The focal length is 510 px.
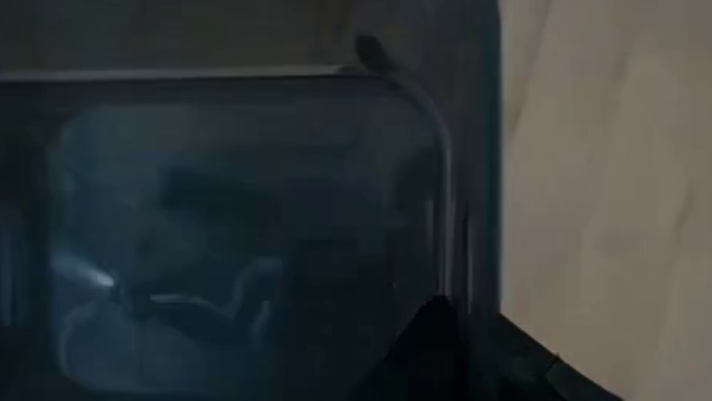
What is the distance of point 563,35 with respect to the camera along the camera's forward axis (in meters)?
0.265

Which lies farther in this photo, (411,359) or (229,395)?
(229,395)

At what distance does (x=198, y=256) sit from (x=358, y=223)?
74 millimetres

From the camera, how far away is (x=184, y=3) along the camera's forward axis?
0.807 ft

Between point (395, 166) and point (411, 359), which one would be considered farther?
point (395, 166)

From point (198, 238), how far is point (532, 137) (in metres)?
0.170

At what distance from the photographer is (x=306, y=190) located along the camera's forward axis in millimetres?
234

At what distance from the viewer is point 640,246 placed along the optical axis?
0.249 metres

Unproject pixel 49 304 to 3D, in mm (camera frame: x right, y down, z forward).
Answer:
(-136, 47, 238)

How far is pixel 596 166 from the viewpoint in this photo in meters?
0.254

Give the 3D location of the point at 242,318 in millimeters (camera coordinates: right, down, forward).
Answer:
(-50, 53, 232)

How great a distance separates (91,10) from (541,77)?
0.714 feet

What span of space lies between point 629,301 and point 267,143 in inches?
7.70

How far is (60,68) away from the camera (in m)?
0.248

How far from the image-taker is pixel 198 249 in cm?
23.8

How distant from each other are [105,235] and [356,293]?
0.117 m

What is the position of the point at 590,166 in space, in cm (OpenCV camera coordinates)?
(12.2, -1.8, 25.4)

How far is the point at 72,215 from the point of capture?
0.243 meters

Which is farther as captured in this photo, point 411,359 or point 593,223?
point 593,223

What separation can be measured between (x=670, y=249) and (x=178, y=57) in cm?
26.1

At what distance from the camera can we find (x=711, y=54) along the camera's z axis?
0.267 metres
